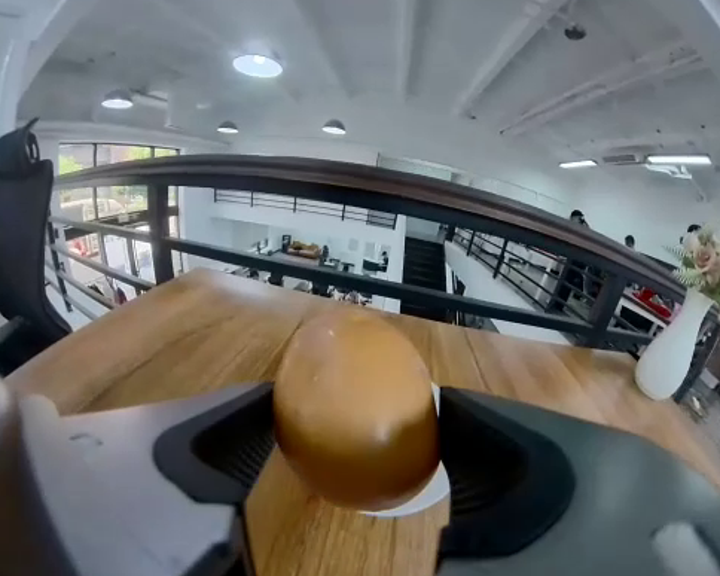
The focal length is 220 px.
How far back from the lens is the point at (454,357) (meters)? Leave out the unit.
0.30
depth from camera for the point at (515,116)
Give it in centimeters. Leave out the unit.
388
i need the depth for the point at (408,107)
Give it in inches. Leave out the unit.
190
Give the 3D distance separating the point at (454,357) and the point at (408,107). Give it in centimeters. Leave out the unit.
672
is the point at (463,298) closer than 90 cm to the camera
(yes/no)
Yes.
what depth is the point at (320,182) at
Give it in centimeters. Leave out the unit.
40
